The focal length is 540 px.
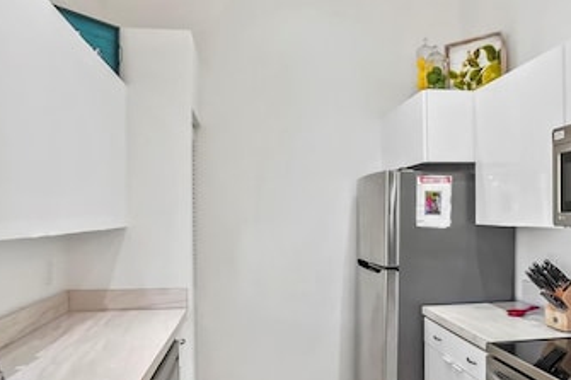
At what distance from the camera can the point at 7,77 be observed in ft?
4.59

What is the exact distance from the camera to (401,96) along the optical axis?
3668 mm

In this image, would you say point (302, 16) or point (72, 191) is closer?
point (72, 191)

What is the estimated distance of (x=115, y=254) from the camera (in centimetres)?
300

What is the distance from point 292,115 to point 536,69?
1813 millimetres

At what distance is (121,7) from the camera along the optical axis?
3627mm

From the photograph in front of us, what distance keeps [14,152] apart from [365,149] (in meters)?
2.54

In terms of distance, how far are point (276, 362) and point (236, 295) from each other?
52 centimetres

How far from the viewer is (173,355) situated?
2.59m

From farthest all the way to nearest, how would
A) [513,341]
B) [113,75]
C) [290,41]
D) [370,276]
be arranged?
[290,41]
[370,276]
[113,75]
[513,341]

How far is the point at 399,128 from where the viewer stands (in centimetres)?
316

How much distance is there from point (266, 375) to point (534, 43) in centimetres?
261

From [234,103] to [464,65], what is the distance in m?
1.49

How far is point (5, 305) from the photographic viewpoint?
7.31 ft

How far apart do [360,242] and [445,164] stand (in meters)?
0.76

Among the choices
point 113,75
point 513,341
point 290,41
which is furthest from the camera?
point 290,41

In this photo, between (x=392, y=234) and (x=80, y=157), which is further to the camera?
(x=392, y=234)

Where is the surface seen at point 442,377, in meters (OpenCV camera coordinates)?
(0.75, 0.89, 2.47)

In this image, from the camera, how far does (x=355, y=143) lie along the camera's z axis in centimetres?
365

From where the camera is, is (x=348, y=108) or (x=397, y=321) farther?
(x=348, y=108)

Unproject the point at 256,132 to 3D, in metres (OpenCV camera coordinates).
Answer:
(-0.17, -0.38, 3.62)

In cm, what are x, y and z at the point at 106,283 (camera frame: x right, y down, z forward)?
(-93, 50, 300)

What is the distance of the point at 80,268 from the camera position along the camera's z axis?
2.99m
